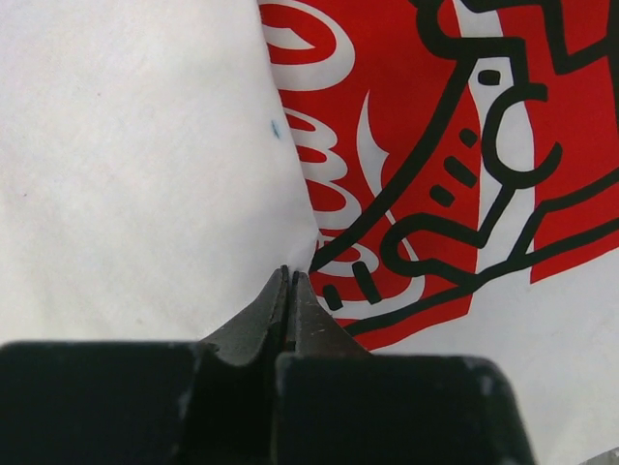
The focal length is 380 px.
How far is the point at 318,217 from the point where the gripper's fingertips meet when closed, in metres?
0.028

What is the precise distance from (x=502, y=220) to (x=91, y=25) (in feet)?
0.582

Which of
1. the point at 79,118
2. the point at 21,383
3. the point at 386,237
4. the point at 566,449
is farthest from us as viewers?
the point at 566,449

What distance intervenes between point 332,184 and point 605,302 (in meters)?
0.157

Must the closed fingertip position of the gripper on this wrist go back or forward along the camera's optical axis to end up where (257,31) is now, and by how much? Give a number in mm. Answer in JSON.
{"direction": "back", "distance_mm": 19}

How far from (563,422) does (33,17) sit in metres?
0.306

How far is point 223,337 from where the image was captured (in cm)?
8.2

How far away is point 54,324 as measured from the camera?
0.153 m

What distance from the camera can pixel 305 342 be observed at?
0.080 metres

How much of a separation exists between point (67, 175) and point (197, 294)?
65 mm

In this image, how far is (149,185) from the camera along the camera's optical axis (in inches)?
5.57

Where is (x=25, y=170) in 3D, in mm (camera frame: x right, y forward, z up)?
(-102, 135, 23)

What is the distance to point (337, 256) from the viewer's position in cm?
16.3

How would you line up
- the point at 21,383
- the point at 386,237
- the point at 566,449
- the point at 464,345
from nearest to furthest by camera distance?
the point at 21,383
the point at 386,237
the point at 464,345
the point at 566,449

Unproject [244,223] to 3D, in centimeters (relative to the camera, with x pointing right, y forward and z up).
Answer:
(-2.5, 15.1, 0.5)

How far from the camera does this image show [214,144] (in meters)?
0.140

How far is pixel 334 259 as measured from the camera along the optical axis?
0.164 m

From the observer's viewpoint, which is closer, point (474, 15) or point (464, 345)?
point (474, 15)

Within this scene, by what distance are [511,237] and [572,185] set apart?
0.117 ft

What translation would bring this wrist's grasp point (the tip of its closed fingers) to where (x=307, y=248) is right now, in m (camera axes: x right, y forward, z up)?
(0.005, 0.008, 0.012)

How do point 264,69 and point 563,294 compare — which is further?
point 563,294

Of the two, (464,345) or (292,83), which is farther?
(464,345)

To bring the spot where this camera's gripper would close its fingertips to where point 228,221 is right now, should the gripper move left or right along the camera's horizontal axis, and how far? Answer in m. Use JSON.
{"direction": "left", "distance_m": 0.025}

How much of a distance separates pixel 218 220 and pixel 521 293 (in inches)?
5.77

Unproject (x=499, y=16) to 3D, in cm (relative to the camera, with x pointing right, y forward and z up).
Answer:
(7.4, 14.5, 8.4)

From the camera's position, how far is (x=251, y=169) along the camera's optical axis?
0.476ft

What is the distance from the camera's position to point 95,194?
14.0 cm
